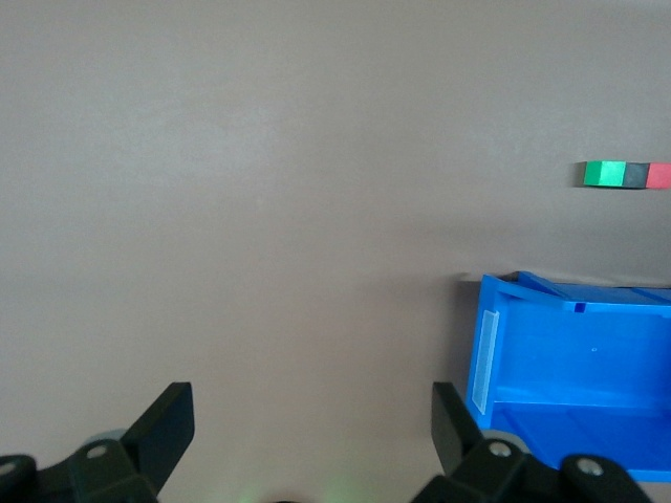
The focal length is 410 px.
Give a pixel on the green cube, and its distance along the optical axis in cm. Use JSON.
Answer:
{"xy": [603, 175], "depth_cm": 57.4}

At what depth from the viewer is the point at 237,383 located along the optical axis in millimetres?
666

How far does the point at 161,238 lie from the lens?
0.621 m

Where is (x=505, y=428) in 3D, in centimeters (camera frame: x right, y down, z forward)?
(25.9, 26.7, 62.5)

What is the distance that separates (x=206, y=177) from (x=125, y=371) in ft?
1.143

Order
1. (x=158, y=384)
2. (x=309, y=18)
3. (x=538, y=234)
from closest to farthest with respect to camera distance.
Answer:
1. (x=309, y=18)
2. (x=538, y=234)
3. (x=158, y=384)

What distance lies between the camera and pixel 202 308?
0.642 meters

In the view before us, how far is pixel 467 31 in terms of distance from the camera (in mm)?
562

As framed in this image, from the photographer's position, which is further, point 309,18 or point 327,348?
point 327,348

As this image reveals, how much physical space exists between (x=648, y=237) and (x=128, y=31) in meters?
0.822

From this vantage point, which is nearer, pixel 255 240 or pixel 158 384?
pixel 255 240

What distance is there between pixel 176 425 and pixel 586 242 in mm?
655

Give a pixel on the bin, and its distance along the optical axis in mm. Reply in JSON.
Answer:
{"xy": [572, 383], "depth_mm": 669}

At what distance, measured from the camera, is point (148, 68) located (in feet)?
1.880

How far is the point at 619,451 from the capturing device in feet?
1.913

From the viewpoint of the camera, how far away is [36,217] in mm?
615

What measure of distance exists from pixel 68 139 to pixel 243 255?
0.305m

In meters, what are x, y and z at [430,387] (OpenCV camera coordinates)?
(0.151, 0.216, 0.666)

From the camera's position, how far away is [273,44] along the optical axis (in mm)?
566
